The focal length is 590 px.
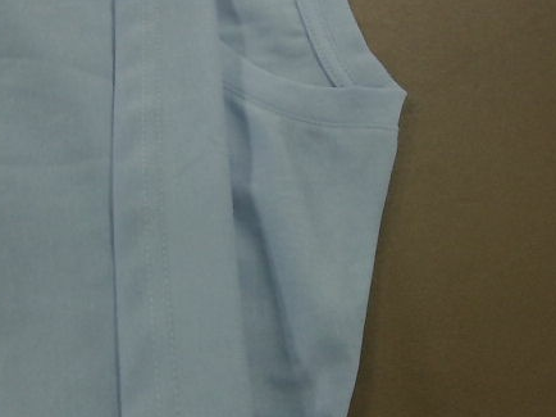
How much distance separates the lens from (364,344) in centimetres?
22.6

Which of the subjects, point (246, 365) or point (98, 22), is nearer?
point (246, 365)

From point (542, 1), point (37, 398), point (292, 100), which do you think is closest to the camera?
point (37, 398)

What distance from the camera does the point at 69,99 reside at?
248mm

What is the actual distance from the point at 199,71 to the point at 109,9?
0.054 m

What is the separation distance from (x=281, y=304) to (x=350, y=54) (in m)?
0.118

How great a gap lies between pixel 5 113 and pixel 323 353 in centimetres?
16.3

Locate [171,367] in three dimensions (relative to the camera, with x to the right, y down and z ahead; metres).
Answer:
(-0.039, 0.057, 0.215)

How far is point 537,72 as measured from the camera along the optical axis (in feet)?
0.901

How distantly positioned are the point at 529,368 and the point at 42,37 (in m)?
0.242

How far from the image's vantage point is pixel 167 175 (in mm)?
240

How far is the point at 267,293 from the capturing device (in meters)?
0.229

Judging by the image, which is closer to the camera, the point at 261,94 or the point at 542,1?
the point at 261,94

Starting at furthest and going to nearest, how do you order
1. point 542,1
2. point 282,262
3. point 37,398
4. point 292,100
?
point 542,1 → point 292,100 → point 282,262 → point 37,398

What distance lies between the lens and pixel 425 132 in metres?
0.259

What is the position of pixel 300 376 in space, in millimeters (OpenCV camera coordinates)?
(8, 61, 220)

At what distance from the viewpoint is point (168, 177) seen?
0.240m

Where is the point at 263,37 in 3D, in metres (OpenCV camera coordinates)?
(-0.007, -0.078, 0.268)

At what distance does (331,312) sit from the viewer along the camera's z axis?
22.8cm

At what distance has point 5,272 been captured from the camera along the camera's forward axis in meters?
0.222

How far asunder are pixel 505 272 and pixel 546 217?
0.031 metres

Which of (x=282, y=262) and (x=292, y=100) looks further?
(x=292, y=100)

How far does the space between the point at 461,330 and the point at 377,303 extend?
1.28 inches
